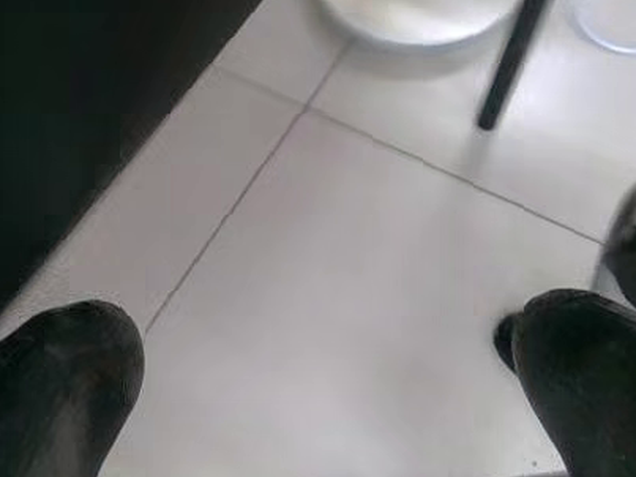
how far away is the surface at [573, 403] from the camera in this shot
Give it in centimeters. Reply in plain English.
It's roughly 8.8cm from the lens.
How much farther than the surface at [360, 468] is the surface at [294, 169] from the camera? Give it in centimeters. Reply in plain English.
18.5cm.
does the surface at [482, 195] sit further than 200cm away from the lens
no
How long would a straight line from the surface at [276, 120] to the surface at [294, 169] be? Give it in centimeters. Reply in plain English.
My estimate is 7.8cm.
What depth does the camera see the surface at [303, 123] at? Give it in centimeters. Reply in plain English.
Estimated at 86.0cm.
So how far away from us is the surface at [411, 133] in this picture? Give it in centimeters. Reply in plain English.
85.4cm from the camera.
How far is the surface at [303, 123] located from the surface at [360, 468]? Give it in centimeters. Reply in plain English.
Close to 44.4cm.
